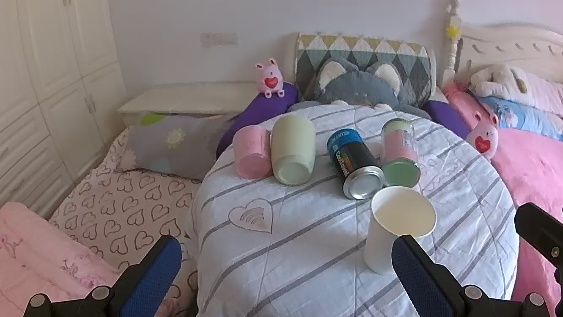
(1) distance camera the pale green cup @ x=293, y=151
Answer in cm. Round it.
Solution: 39 centimetres.
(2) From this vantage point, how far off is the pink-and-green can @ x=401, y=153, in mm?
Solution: 365 millimetres.
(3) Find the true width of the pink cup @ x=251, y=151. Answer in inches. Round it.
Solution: 2 inches.
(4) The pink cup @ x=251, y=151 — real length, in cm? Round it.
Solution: 9 centimetres.
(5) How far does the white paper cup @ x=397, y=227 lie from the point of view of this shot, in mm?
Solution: 236 millimetres.
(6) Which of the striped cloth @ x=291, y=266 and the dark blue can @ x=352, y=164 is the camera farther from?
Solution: The dark blue can.
